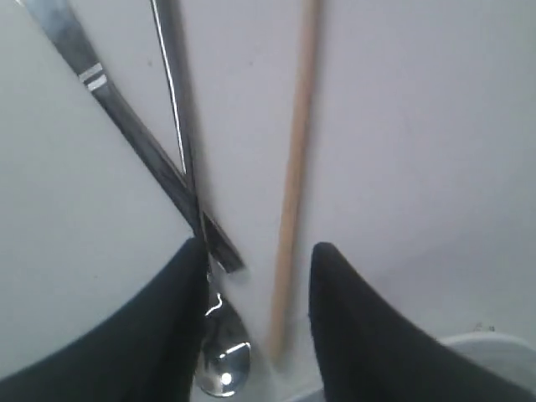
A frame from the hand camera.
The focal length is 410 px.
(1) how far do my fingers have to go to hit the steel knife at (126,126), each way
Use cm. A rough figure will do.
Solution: 7 cm left, 3 cm up and 10 cm forward to reach the steel knife at (126,126).
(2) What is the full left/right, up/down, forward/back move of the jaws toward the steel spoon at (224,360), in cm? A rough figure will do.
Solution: The move is 2 cm left, 9 cm down and 7 cm forward.
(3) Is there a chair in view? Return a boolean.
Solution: False
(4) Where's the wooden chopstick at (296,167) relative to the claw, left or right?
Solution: I'm going with right.
